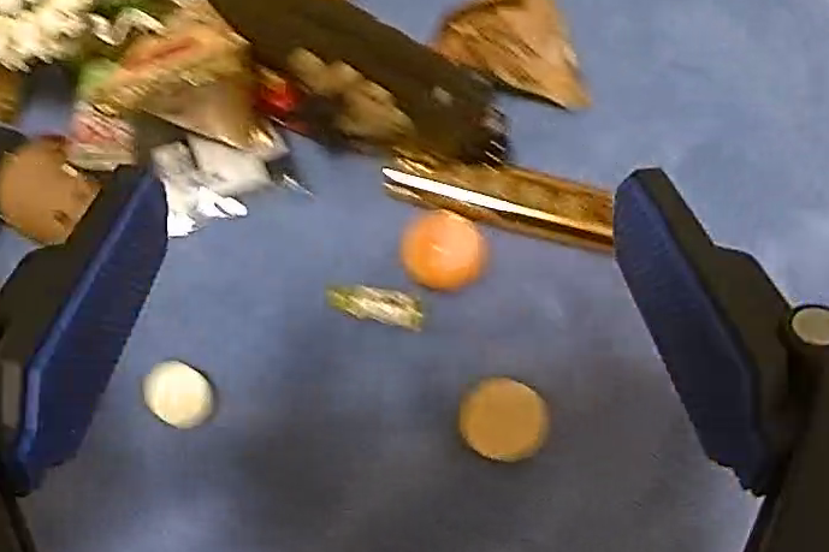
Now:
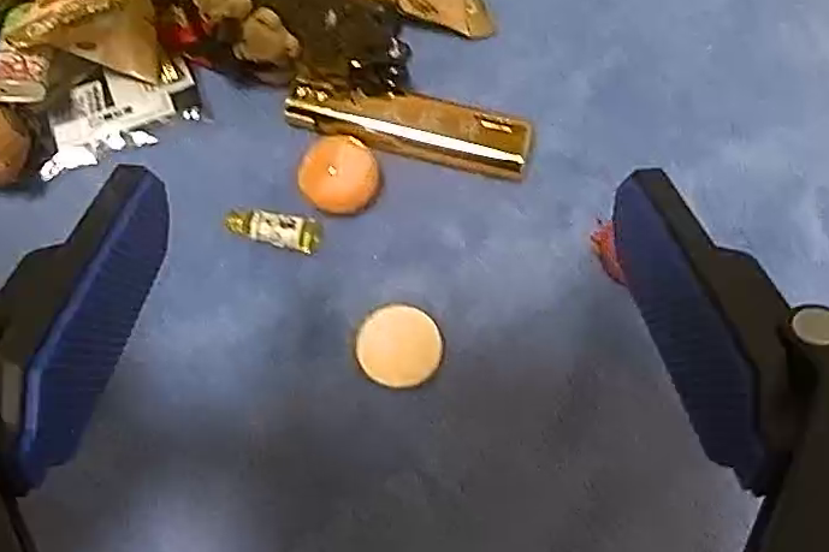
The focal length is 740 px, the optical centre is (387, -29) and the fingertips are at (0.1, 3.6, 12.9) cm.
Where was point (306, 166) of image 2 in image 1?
[410, 242]
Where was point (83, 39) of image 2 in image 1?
[172, 104]
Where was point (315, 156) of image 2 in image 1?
[420, 232]
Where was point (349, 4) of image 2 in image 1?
[451, 74]
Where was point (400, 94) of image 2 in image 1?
[500, 167]
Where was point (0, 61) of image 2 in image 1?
[81, 124]
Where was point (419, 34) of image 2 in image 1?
[515, 103]
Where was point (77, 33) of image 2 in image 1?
[168, 98]
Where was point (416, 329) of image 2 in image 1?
[520, 403]
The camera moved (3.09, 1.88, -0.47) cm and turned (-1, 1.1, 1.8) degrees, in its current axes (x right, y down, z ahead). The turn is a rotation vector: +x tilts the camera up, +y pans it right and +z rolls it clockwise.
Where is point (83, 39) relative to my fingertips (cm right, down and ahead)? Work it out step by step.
Same point in image 1: (172, 104)
Lens distortion: too large to triangulate
Estimated depth ≈ 24.0 cm
Right of the camera ≈ -10.5 cm
Down from the camera ≈ 2.4 cm
From the fingertips = (right, down, depth) - fingertips = (-10.5, 2.4, 24.0) - (0.1, 3.6, 12.9) = (-10.6, -1.2, 11.1) cm
Is that point where the fingertips would close? no
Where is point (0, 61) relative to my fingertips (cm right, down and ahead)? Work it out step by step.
Same point in image 1: (81, 124)
Lens distortion: too large to triangulate
Estimated depth ≈ 23.3 cm
Right of the camera ≈ -13.6 cm
Down from the camera ≈ 3.2 cm
From the fingertips = (right, down, depth) - fingertips = (-13.6, 3.2, 23.3) - (0.1, 3.6, 12.9) = (-13.7, -0.4, 10.4) cm
Is that point where the fingertips would close? no
